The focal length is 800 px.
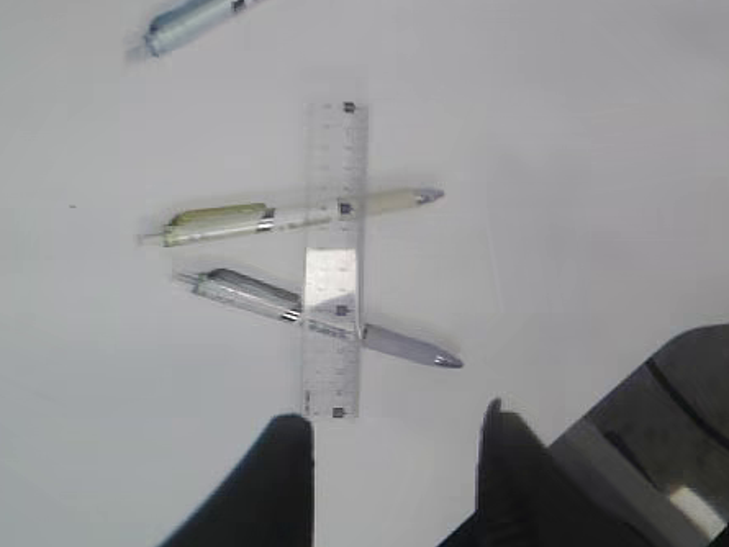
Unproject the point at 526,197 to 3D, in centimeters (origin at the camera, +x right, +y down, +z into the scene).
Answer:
(8.4, -4.0, 41.6)

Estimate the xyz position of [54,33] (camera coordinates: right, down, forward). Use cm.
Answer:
(-14.2, -11.0, 37.3)

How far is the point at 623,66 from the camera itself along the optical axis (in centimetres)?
42.6

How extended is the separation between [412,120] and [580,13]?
0.109m

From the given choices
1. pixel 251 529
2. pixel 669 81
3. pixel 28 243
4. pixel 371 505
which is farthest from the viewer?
pixel 669 81

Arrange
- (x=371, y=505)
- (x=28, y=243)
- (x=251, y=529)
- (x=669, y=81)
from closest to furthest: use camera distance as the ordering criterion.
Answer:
(x=251, y=529) → (x=28, y=243) → (x=371, y=505) → (x=669, y=81)

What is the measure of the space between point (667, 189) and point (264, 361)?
9.16 inches

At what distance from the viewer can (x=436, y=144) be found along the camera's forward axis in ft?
1.336

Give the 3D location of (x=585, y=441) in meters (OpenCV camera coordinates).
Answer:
(0.127, 0.096, 0.461)

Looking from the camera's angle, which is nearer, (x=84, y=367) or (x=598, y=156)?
(x=84, y=367)

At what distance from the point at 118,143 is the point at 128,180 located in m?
0.018

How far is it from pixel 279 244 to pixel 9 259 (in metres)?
0.121

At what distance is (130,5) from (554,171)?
0.736ft

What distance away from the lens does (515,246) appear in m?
0.415

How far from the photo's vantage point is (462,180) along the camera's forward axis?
410 millimetres

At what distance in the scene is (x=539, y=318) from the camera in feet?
1.373

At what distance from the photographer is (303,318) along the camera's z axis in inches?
15.45

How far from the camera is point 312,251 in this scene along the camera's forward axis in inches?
15.44

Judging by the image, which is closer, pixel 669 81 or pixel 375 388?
pixel 375 388

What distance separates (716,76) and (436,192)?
0.173m

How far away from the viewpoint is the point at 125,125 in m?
0.379

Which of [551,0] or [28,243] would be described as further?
[551,0]

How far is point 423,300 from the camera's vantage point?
1.334ft
